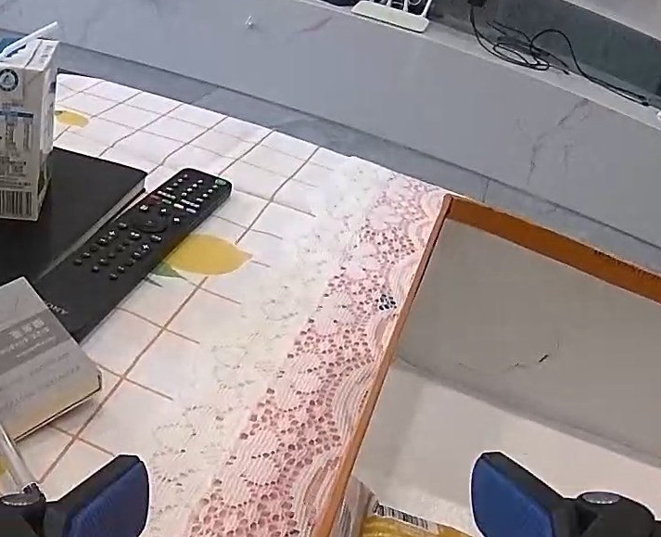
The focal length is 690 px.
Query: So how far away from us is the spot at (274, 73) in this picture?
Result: about 5.9 ft
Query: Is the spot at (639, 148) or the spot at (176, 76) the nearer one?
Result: the spot at (639, 148)
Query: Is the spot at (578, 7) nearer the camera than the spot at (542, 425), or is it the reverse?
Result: the spot at (542, 425)
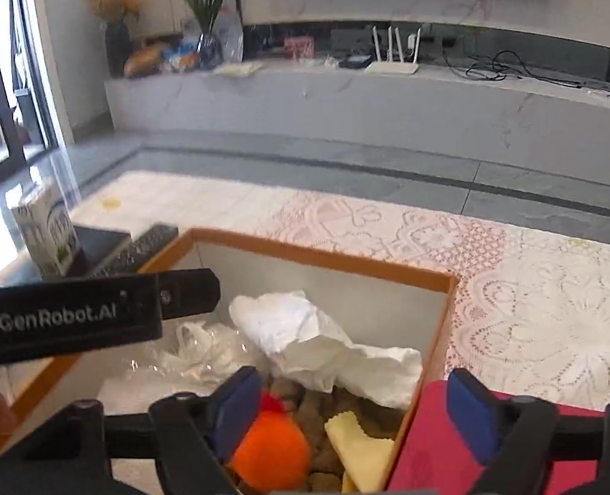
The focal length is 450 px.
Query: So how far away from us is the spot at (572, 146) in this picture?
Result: about 4.5 ft
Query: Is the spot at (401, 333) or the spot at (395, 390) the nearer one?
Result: the spot at (395, 390)
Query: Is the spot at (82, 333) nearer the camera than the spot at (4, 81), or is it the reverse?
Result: the spot at (82, 333)
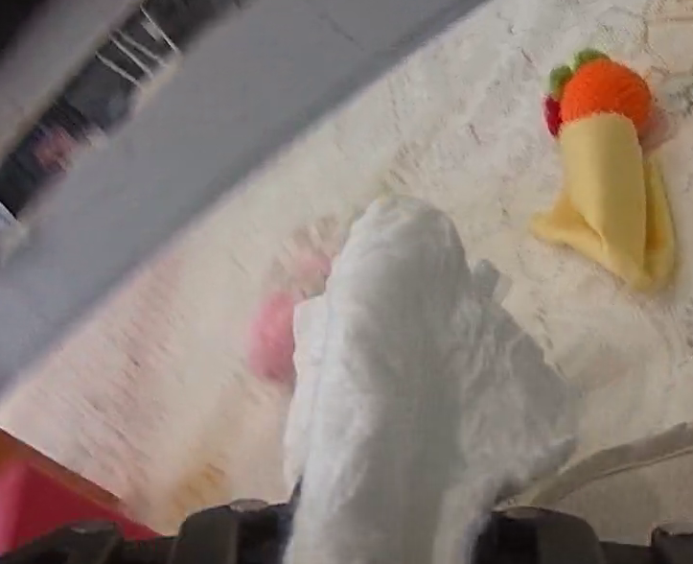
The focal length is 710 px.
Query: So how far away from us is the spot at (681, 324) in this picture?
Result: about 0.7 ft
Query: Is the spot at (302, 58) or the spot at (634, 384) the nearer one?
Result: the spot at (634, 384)
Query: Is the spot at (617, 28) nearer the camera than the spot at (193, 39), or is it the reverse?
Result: the spot at (617, 28)
